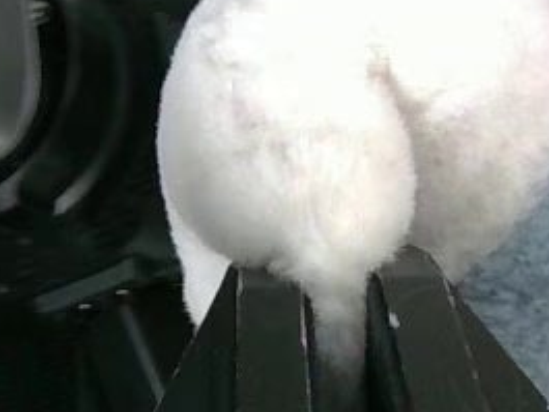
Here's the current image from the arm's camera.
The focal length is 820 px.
Operator: Next: the point at column 276, row 361 or the point at column 7, row 170, which is closer to the camera? Answer in a sentence.
Robot: From the camera's viewpoint, the closer of the point at column 276, row 361 and the point at column 7, row 170 is the point at column 276, row 361.
Operator: Give me the range from the camera to the point at column 531, row 143. Answer in a sentence.
Robot: Measured from the camera, the point at column 531, row 143 is 10.2cm away.
Operator: From where the camera is, is the point at column 533, row 259 the more distant one compared to the point at column 262, row 377?
Robot: Yes
Operator: What is the distance between the camera and the point at column 431, row 386? Answer in a sentence.
Robot: In this image, the depth of the point at column 431, row 386 is roughly 7.1cm.
Operator: Estimate depth: the point at column 291, row 369. Answer in a sentence.
Robot: The distance between the lens and the point at column 291, row 369 is 7.3cm.
